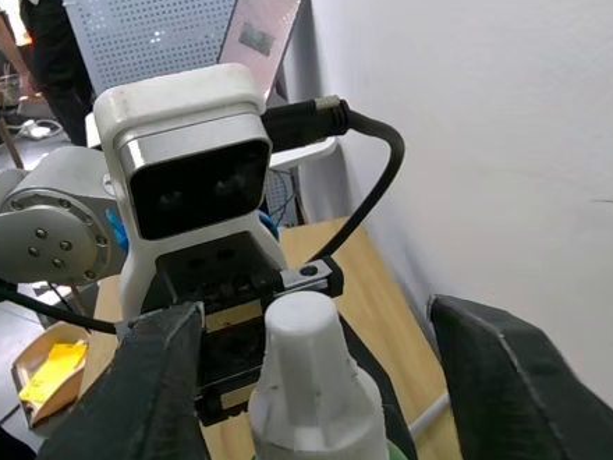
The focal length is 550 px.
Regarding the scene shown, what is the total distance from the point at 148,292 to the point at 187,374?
103 millimetres

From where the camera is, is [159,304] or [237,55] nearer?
[159,304]

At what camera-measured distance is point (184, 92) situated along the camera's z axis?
0.465 ft

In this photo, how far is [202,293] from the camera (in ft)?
0.534

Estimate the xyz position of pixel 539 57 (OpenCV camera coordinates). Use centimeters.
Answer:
(11.6, -8.5, 28.2)

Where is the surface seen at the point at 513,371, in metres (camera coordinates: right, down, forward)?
(0.027, 0.019, 0.072)

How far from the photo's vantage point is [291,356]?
9.2 cm

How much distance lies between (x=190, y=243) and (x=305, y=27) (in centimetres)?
78.4

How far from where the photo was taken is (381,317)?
1.588 feet

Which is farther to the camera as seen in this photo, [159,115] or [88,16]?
[88,16]

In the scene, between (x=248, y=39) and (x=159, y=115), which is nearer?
(x=159, y=115)

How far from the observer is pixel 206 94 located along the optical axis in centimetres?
14.2

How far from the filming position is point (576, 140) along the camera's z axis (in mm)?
263

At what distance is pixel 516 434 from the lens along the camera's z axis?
0.070 m

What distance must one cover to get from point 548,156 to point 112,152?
0.228 m

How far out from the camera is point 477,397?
83mm

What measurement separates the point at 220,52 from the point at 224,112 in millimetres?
1115

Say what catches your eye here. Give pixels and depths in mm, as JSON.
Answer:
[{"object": "white screw cap", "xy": [314, 400], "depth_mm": 94}]
